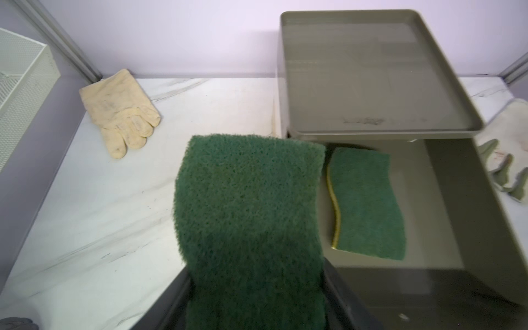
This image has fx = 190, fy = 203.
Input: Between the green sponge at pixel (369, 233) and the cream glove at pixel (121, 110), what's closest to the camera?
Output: The green sponge.
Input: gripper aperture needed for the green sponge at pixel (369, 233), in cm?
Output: 6.7 centimetres.
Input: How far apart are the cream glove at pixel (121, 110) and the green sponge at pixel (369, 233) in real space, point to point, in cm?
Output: 56.6 centimetres.
